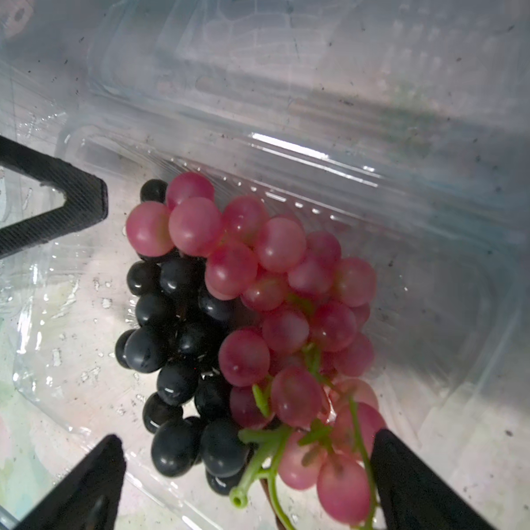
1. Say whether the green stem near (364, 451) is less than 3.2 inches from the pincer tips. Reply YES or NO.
YES
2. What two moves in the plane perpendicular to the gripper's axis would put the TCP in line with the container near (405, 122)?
2.8 inches right, 3.3 inches up
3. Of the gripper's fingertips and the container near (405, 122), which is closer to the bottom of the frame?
the gripper's fingertips
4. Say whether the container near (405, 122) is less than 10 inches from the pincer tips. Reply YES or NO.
YES
